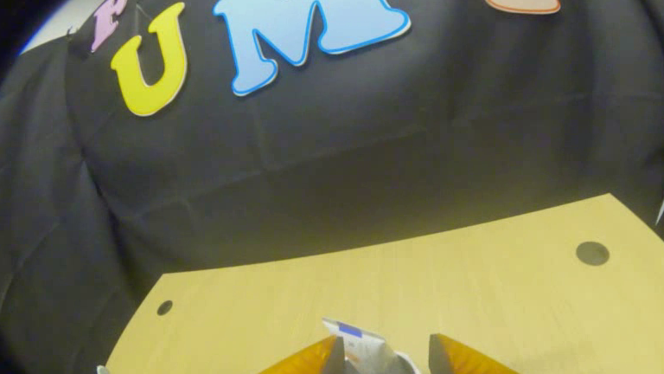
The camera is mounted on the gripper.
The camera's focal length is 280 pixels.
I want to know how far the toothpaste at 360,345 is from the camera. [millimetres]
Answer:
about 151 millimetres
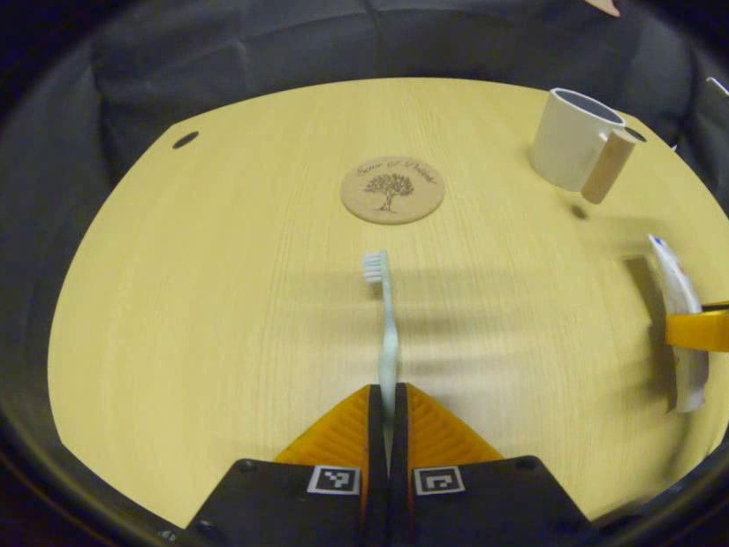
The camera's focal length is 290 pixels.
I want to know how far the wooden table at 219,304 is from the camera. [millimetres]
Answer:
about 212 millimetres
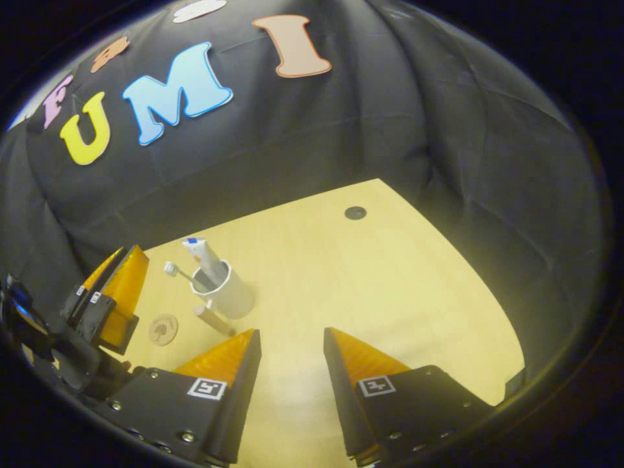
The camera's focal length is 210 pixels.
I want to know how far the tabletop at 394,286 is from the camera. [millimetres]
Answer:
about 330 millimetres
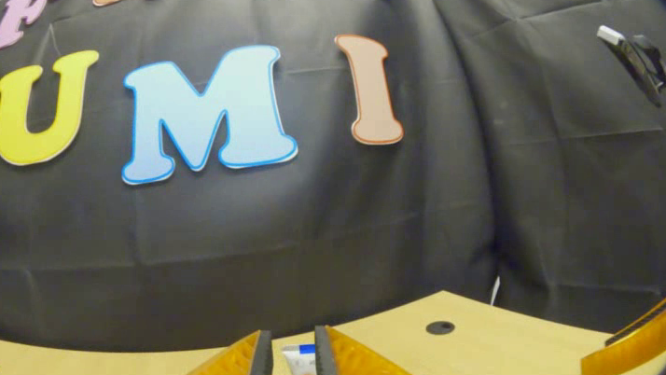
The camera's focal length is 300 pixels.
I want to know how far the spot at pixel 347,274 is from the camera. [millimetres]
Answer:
about 714 millimetres
